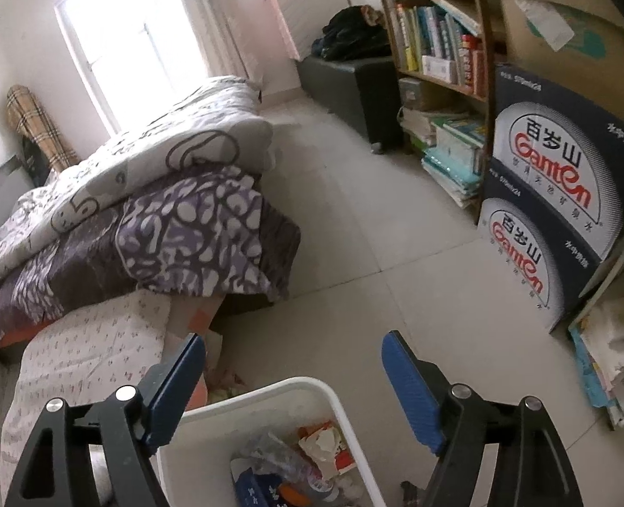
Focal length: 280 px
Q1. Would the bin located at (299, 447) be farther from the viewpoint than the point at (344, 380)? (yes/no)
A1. no

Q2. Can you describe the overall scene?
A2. This is a bedroom with a pale tiled floor, a bright window and a bed covered in patterned bedding. A bookshelf and stacked cardboard boxes stand along the right side. Two dark gripper fingers with blue pads reach in from the bottom, near a white container of litter.

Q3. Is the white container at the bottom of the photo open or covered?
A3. It is open at the top, with its contents showing.

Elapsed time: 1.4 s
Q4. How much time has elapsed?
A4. 1.4 seconds

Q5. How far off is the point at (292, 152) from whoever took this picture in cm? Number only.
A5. 129.2

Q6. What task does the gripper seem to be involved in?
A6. It seems to be tidying up a bedroom, perhaps putting litter into a container.

